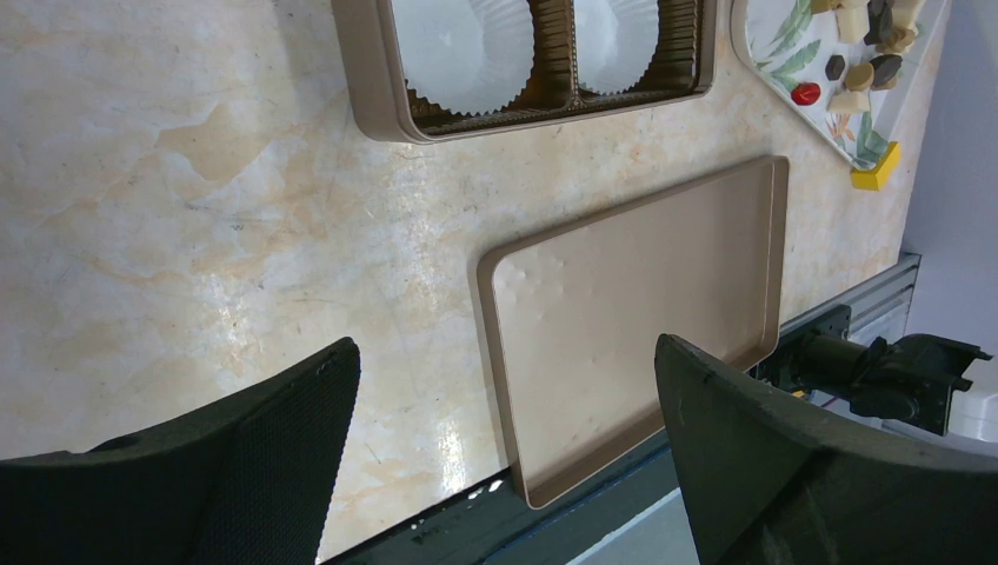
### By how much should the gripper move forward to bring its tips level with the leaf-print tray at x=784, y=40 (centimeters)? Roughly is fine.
about 34 centimeters

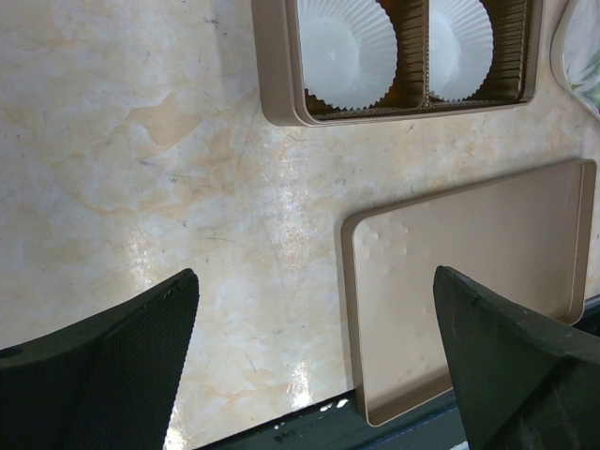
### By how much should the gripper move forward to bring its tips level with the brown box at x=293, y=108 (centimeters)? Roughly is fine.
about 12 centimeters

